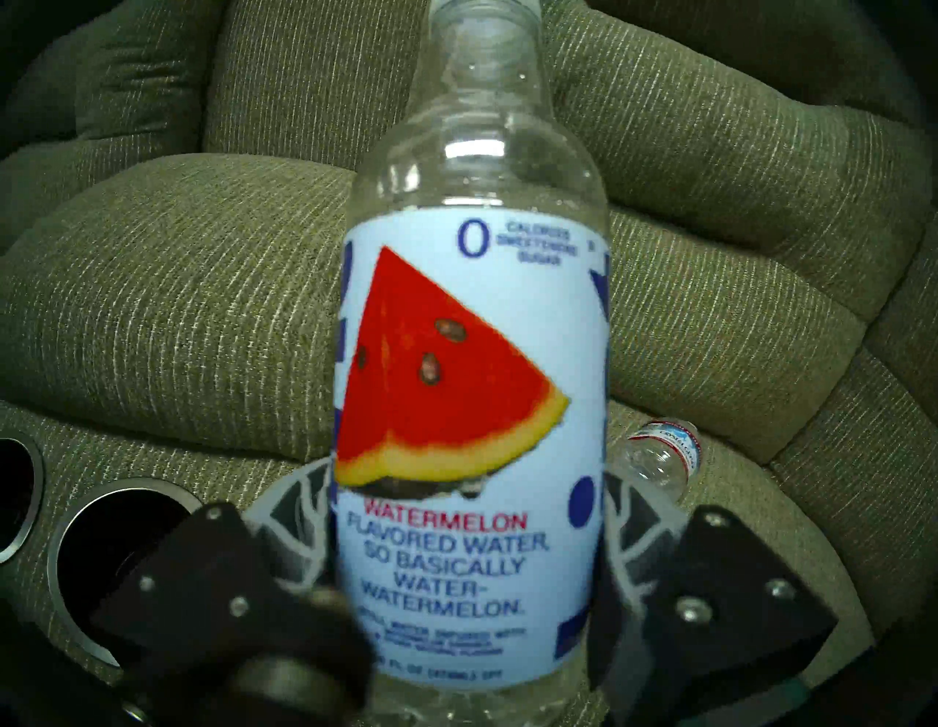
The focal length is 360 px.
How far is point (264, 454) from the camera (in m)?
0.208
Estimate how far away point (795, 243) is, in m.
0.304
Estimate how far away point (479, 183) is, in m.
0.066
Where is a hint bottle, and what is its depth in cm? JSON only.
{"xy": [469, 406], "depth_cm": 6.2}
